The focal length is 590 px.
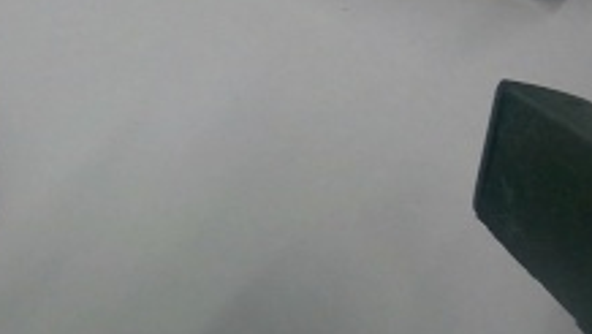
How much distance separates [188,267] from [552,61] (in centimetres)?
11.4

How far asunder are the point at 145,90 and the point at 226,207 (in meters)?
0.049

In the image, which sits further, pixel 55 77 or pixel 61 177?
pixel 55 77

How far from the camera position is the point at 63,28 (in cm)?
18.9

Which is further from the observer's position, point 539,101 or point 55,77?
point 55,77

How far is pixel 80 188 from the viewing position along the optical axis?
6.03 inches

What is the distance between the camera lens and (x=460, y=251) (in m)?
0.143

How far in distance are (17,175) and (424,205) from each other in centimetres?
10.8

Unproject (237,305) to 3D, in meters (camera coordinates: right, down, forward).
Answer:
(-0.014, 0.031, 0.136)

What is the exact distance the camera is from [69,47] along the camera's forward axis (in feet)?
0.603

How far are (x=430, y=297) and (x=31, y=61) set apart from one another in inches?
5.42

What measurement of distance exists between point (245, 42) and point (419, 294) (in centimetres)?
9.0

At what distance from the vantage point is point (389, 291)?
0.452 ft

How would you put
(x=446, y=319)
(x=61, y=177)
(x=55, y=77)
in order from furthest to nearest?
(x=55, y=77) > (x=61, y=177) > (x=446, y=319)

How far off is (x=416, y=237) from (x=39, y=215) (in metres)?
0.095

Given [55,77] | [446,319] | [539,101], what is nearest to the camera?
[539,101]

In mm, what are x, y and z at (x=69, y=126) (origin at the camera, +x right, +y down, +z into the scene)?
(-67, -12, 165)

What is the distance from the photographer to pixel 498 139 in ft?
0.326

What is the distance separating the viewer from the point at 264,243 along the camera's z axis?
0.145 meters

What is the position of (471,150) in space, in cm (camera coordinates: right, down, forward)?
(4.3, -0.5, 15.9)

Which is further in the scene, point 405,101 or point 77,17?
point 77,17

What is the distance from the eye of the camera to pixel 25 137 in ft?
0.535

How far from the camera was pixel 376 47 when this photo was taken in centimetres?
18.0
